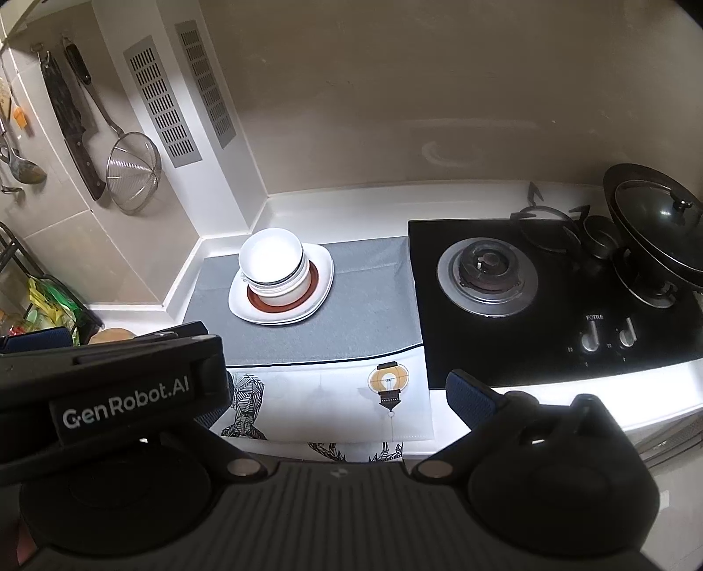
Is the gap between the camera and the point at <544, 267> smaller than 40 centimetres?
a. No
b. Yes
a.
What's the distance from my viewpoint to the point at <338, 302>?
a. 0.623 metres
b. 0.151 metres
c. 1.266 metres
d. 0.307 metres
a.
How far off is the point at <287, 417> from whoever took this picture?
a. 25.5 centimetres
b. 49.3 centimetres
b.
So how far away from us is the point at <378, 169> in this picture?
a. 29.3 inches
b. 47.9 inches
a.
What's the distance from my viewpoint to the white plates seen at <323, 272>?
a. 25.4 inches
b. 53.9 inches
a.
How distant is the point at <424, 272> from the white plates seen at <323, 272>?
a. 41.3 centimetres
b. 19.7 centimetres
b.
